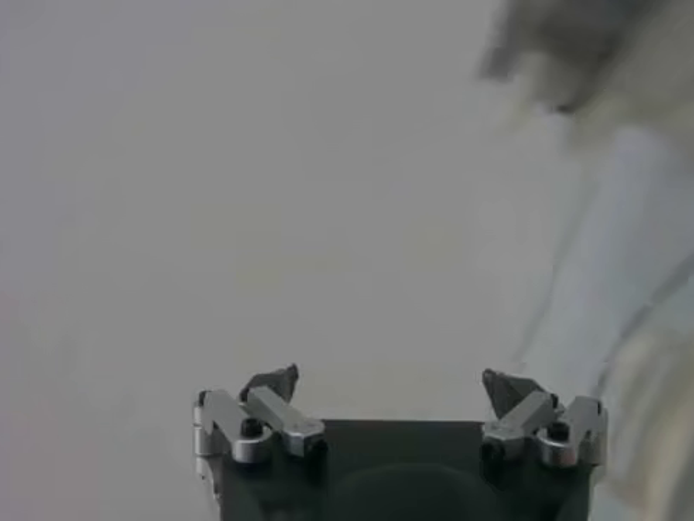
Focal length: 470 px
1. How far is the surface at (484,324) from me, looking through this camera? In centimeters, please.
Somewhere near 64.7 cm.
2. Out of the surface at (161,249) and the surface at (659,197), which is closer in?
Closer: the surface at (659,197)
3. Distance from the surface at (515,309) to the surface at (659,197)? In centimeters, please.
Approximately 27.6 cm.
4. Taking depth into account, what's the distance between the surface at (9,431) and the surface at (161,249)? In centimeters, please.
Around 34.8 cm, point to point.
